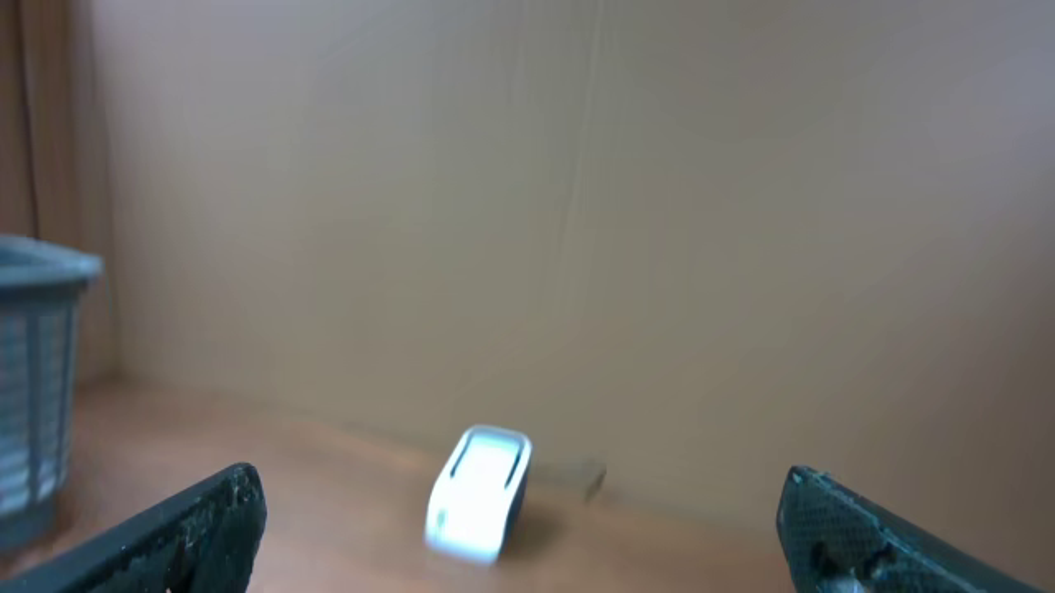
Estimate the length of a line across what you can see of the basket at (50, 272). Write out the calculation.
Real span ~ 30.3 cm
Edges: (51, 246), (51, 524)
Span in pixels = 524 - 246 = 278 px
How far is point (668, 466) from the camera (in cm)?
68.7
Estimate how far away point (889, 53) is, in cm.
54.1
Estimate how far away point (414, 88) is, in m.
0.723
